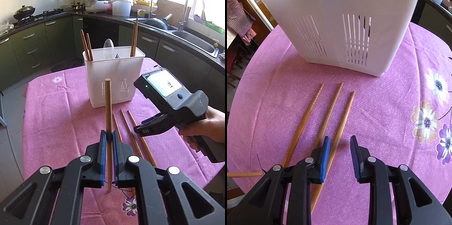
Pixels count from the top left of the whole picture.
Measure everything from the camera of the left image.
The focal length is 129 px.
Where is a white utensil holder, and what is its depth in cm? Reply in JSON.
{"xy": [109, 70], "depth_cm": 28.6}
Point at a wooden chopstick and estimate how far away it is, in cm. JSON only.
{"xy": [107, 99], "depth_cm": 11.3}
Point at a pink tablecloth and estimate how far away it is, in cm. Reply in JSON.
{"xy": [59, 124], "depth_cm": 33.3}
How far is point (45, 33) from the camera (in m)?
1.327
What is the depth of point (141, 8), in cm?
117.0
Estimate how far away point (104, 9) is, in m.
1.216
